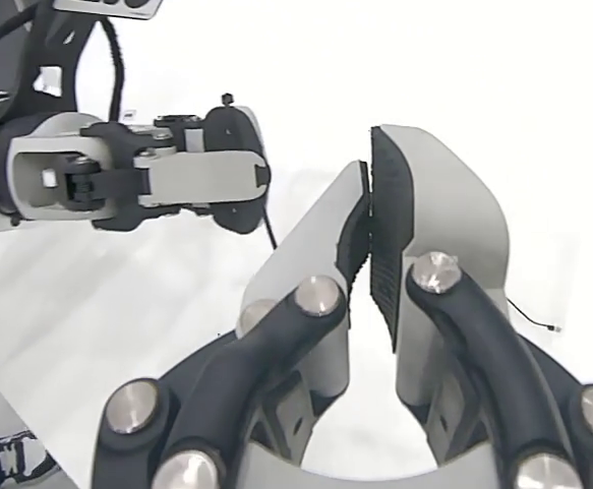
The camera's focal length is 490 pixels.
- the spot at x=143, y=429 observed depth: 7.9 centimetres.
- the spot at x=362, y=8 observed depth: 42.0 centimetres.
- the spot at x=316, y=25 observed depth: 43.7 centimetres.
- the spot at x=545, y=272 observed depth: 33.0 centimetres.
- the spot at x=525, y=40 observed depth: 35.3 centimetres.
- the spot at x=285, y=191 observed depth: 42.2 centimetres.
